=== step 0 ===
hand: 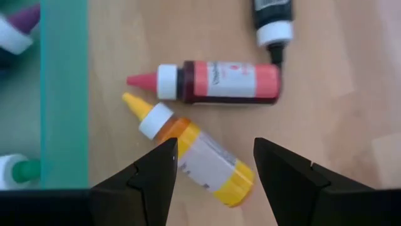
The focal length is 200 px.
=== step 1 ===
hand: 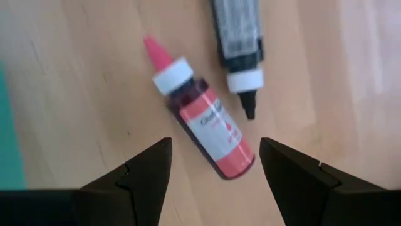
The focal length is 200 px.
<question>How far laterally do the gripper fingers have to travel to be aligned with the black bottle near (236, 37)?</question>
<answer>right: 16 millimeters</answer>
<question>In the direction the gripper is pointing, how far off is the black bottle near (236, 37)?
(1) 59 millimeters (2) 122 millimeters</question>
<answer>1</answer>
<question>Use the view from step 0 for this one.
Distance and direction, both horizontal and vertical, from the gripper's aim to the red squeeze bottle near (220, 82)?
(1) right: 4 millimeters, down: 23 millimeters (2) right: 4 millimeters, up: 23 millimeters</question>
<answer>2</answer>
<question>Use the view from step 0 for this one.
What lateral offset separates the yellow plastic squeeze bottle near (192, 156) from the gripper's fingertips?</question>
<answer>left: 16 millimeters</answer>
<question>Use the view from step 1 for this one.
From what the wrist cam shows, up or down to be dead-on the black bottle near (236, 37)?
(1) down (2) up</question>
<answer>2</answer>
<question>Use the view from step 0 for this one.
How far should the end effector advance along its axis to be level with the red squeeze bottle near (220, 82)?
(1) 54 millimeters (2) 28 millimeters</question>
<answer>1</answer>
